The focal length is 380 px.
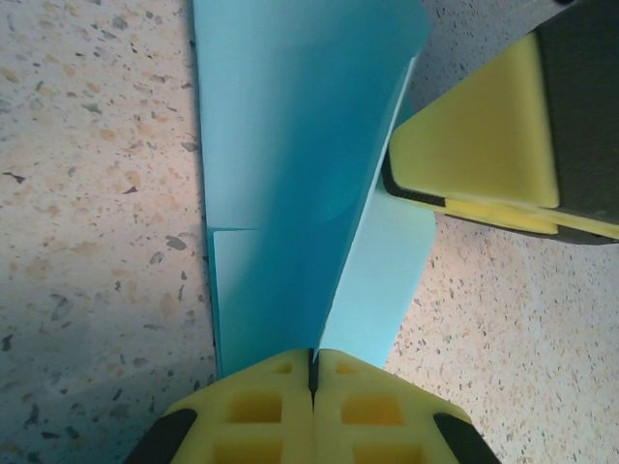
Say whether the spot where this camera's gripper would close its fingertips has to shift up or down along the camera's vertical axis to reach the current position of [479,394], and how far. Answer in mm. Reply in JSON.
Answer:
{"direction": "down", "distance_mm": 33}

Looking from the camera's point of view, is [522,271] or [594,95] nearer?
[594,95]

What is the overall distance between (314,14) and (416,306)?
0.113m

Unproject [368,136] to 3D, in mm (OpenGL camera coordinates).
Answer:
(21, 33, -132)

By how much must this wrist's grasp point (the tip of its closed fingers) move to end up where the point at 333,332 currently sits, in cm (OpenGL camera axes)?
(0.6, 0.3, -2.3)

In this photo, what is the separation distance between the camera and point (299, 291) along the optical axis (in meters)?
0.110

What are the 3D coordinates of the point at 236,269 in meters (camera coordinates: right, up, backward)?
(-0.019, -0.010, -0.099)

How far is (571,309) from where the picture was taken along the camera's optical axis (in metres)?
0.229

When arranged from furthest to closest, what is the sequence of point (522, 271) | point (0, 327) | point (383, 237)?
1. point (522, 271)
2. point (383, 237)
3. point (0, 327)

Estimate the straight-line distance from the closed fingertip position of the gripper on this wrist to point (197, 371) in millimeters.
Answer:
28

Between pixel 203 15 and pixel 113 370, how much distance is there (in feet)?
0.321

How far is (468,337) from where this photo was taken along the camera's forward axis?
158 millimetres

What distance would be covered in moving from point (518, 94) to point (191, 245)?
80 mm

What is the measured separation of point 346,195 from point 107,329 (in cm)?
7.9

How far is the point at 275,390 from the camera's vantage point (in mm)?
71

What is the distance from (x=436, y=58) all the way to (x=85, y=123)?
0.171 m

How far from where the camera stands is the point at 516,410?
6.62 inches

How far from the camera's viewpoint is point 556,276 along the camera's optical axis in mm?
226

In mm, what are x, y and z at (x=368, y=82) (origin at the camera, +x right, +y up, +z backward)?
(22, 54, -137)

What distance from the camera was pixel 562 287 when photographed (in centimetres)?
22.8

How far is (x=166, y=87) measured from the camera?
99 mm

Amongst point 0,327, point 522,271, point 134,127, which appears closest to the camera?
point 0,327

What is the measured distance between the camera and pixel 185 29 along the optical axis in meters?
0.106

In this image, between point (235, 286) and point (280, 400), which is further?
point (235, 286)

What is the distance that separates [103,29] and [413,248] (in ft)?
0.394

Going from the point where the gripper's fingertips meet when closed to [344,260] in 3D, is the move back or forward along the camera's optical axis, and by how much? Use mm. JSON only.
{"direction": "forward", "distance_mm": 27}

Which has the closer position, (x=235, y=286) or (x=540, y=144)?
(x=540, y=144)
